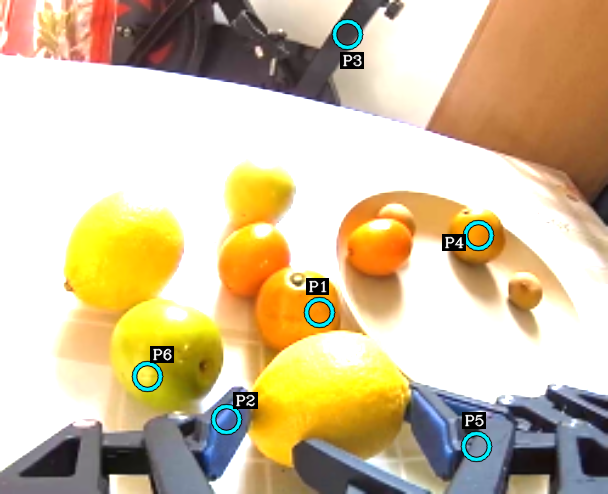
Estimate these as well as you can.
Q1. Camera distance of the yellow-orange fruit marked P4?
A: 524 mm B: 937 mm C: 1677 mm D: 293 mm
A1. D: 293 mm

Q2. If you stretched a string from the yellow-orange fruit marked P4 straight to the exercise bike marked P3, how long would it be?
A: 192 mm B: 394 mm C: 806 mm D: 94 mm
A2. C: 806 mm

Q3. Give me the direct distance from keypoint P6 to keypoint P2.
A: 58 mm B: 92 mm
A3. A: 58 mm

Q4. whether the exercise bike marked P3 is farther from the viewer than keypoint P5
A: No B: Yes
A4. B: Yes

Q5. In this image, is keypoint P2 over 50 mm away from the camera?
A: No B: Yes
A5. B: Yes

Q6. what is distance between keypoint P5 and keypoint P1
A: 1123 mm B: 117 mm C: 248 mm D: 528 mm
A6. B: 117 mm

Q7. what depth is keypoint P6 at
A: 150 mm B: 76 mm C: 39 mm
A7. A: 150 mm

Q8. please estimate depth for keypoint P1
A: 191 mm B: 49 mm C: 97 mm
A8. A: 191 mm

